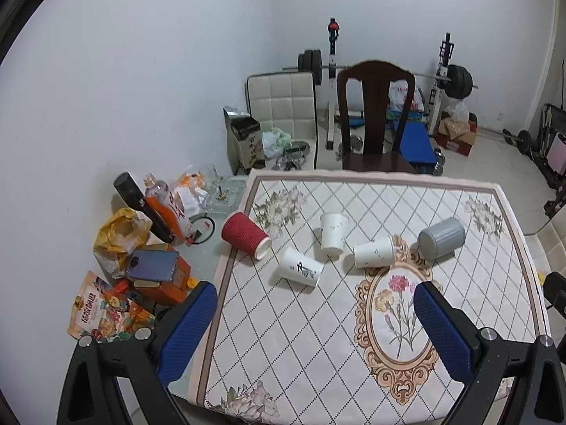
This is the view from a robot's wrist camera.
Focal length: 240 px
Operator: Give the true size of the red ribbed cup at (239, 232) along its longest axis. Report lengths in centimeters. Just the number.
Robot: 12.8
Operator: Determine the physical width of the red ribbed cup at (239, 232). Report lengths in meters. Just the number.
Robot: 0.075
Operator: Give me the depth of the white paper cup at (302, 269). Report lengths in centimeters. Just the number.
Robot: 49.5
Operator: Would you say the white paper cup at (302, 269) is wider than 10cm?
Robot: no
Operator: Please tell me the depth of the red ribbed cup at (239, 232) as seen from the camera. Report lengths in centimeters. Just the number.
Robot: 54.5
